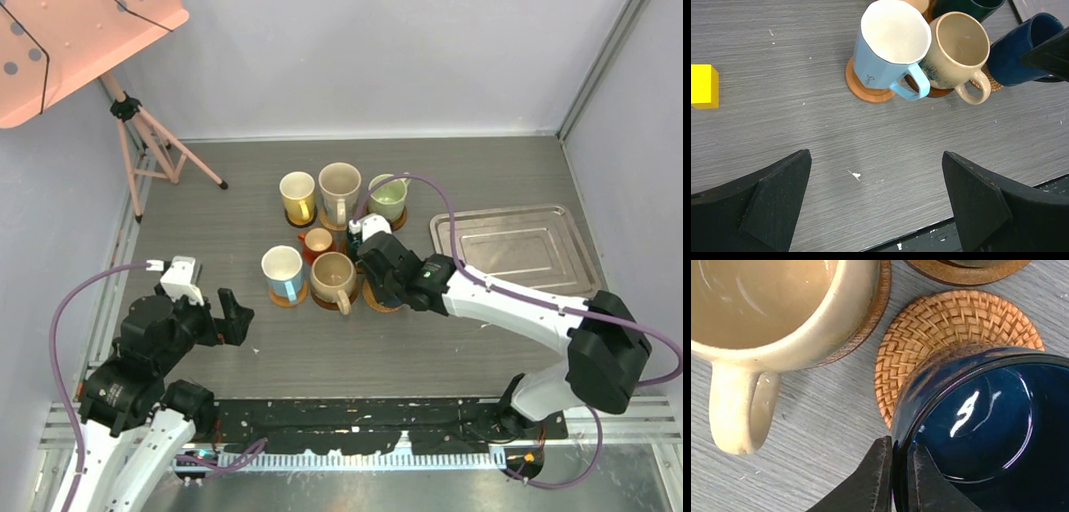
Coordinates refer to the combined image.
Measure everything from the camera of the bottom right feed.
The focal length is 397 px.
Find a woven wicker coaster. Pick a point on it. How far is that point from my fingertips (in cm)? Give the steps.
Where the fingertips would meet: at (899, 451), depth ~ 14.9 cm
Woven wicker coaster: at (933, 336), depth ~ 23.7 cm
Ahead = object depth - fingertip depth = 23.7 - 14.9 = 8.8 cm
Right of the fingertips ~ 1.9 cm
Down from the fingertips ~ -5.8 cm
Distance = sqrt(ahead**2 + right**2 + down**2) = sqrt(8.8**2 + 1.9**2 + (-5.8)**2) = 10.7 cm
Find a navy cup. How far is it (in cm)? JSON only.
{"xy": [1030, 428], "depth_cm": 19.7}
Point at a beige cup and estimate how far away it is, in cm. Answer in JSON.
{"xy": [737, 267], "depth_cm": 21.8}
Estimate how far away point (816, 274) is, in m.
0.22
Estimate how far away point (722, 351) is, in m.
0.14
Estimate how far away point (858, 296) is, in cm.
15.7
